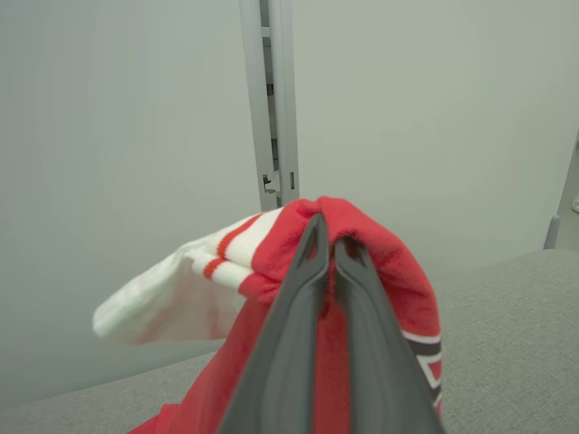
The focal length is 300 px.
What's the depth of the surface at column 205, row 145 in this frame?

50.6 cm

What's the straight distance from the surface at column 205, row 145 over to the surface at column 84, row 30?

21.6 cm

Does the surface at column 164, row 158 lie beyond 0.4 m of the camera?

yep

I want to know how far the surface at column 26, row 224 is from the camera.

46.6 cm

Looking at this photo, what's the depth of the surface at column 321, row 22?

49.6 cm

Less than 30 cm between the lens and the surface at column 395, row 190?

nope

